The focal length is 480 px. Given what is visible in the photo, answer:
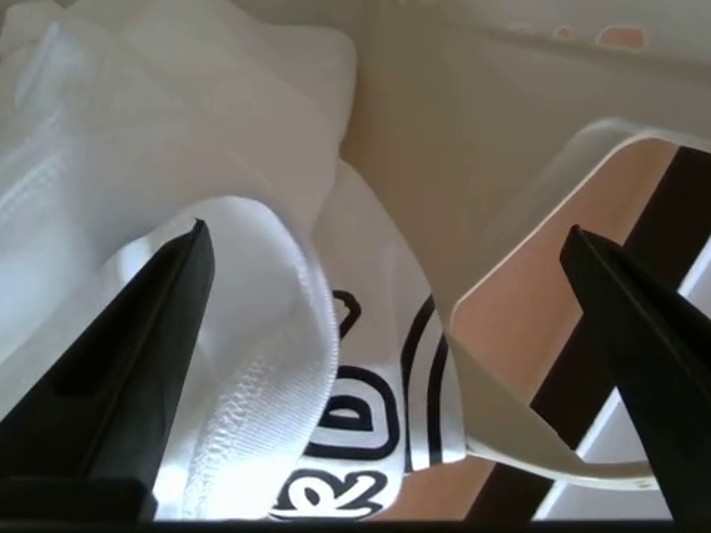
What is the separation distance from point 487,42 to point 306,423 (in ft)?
0.809

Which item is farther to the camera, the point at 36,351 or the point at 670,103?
the point at 670,103

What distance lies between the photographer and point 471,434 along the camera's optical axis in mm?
150

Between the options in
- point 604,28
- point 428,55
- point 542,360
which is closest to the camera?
point 604,28

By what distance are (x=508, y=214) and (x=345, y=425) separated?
13.1 cm

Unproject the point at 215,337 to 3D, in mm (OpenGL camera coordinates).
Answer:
(-38, -19, -130)

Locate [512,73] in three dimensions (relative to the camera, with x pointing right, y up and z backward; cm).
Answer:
(8.4, 10.3, -25.7)

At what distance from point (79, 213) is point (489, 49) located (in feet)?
0.803

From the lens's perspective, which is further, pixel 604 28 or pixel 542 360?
pixel 542 360

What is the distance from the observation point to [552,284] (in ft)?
1.931

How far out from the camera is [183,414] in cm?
12.6

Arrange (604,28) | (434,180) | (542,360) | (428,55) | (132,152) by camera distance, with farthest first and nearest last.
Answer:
(542,360), (428,55), (434,180), (604,28), (132,152)

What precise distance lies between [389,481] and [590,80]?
19.2 centimetres

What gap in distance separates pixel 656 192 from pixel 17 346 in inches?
26.24

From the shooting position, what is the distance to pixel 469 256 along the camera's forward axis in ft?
0.730

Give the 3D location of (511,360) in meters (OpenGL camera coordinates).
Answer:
(0.198, -0.119, -0.616)

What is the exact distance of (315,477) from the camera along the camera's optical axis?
143 millimetres

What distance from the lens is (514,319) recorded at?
595 mm

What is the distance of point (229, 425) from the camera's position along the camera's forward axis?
0.410ft

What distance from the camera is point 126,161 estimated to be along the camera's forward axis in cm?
11.0

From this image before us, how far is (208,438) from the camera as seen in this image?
0.405 feet

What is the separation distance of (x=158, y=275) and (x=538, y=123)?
0.628 feet

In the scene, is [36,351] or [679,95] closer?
[36,351]
